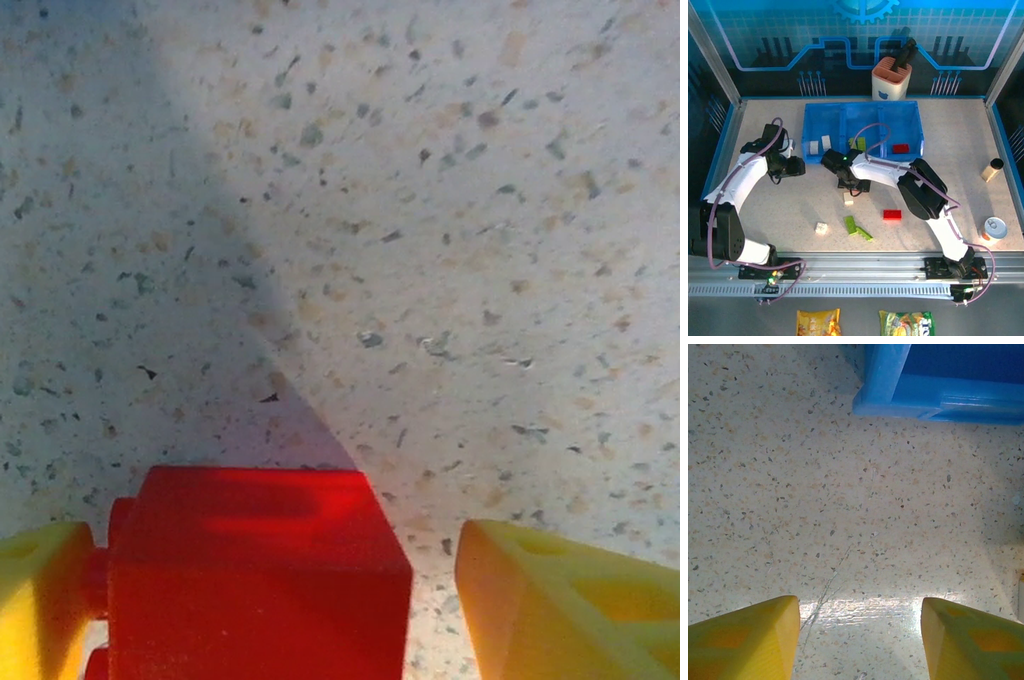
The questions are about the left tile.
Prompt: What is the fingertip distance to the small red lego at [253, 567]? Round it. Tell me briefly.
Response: I estimate 1 inch.

